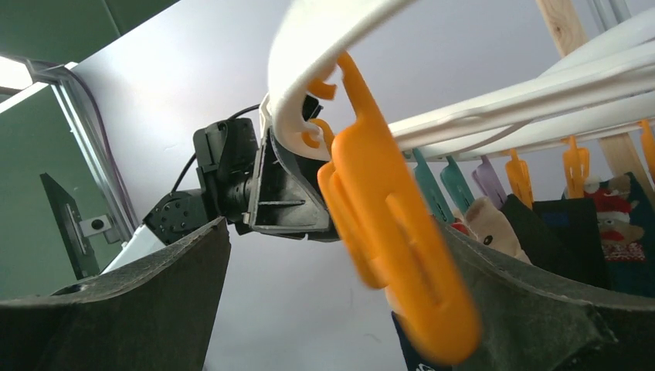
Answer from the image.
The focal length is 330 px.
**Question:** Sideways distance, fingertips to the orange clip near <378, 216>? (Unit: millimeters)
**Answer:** 14 mm right

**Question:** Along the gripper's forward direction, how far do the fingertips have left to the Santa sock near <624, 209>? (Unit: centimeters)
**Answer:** roughly 8.8 cm

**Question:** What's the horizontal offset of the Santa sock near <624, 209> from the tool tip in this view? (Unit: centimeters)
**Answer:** 26.6 cm right

